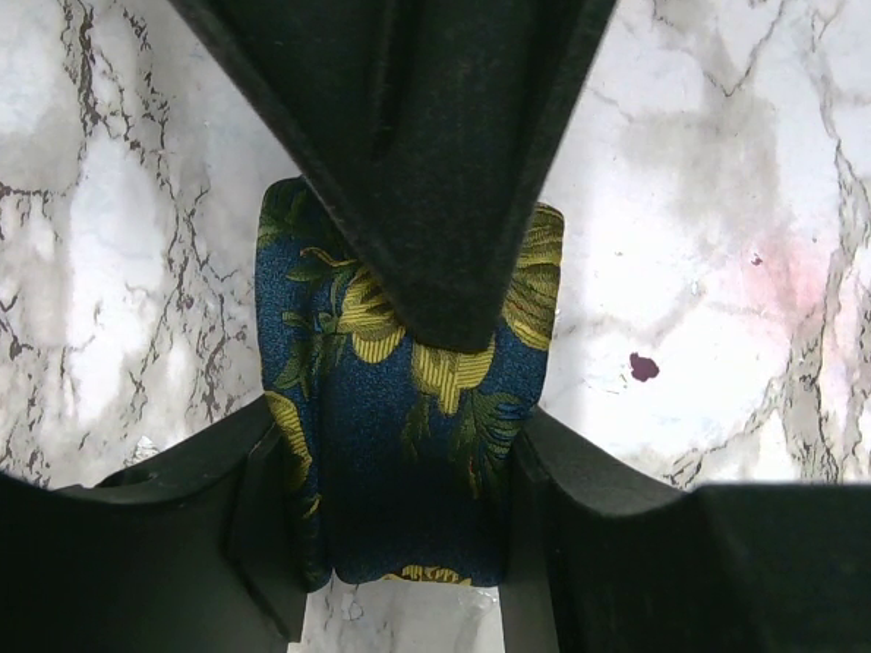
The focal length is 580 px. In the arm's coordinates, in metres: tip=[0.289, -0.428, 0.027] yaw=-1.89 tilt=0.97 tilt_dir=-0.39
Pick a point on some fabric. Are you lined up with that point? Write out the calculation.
Fabric: pixel (401, 426)
Where the gripper would land if lowered straight down: (408, 380)
Offset right in the image ≈ -0.004 m
Offset up in the image ≈ -0.006 m
Image right, in the arm's axes = (cos(yaw), sin(yaw)) = (cos(-1.89), sin(-1.89)) = (-0.314, -0.949)
Image up, in the arm's axes = (-sin(yaw), cos(yaw)) = (0.949, -0.314)
Move = offset right × image right + offset up × image up = -0.004 × (-0.314, -0.949) + (-0.006) × (0.949, -0.314) = (-0.004, 0.006) m
Goal = tip + move = (0.289, -0.428) + (-0.004, 0.006) = (0.285, -0.422) m
Length of the move = √((-0.004)² + 0.006²) = 0.007 m
Lined up (within 0.02 m)? 0.007 < 0.02, so yes
